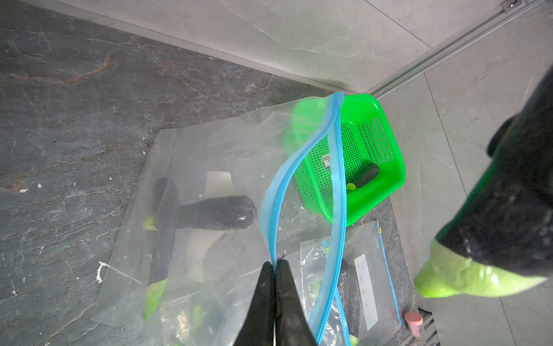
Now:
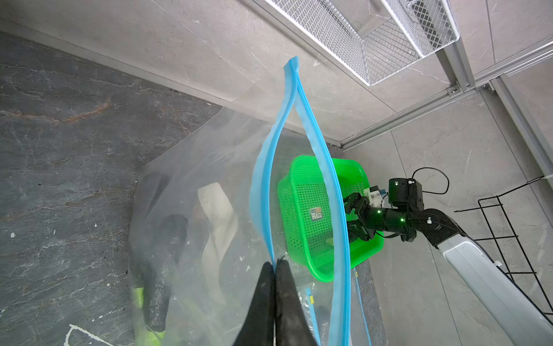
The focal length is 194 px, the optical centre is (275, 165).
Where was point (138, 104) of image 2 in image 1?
[138, 61]
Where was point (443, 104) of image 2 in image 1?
[495, 26]
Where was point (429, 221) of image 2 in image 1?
moved
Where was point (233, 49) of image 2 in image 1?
out of view
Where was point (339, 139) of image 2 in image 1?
[361, 91]
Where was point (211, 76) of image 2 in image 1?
[209, 24]
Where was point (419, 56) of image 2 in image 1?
out of view
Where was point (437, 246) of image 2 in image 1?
moved
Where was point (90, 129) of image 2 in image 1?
[93, 88]
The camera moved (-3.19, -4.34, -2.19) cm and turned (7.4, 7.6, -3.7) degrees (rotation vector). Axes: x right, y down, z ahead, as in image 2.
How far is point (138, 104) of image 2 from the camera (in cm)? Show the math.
Same point in image 1: (138, 61)
Lens distortion: small, but non-square pixels can throw off triangulation
Depth by eye ≈ 36.4 cm
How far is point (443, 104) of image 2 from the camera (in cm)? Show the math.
Same point in image 1: (495, 26)
Lens distortion: small, but non-square pixels can throw off triangulation
Depth by eye ≈ 63.3 cm
